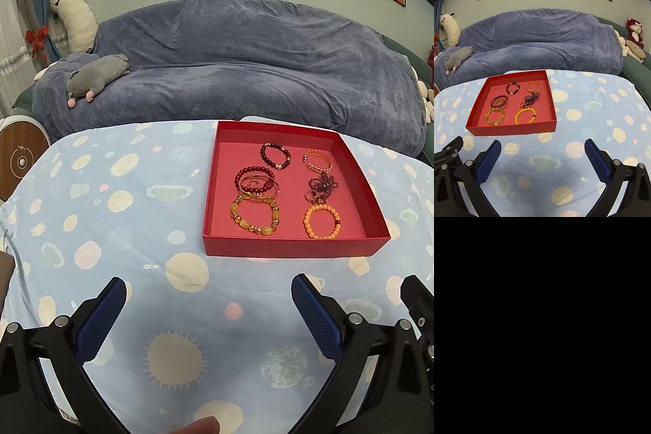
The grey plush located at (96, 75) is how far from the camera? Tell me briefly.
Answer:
Somewhere near 737 mm.
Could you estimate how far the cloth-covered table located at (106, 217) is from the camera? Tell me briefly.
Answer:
Close to 287 mm.
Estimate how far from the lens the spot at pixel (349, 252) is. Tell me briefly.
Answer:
Looks like 223 mm.
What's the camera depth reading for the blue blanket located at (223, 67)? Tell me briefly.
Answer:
The blue blanket located at (223, 67) sits about 843 mm away.
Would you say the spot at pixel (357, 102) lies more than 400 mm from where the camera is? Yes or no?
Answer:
yes
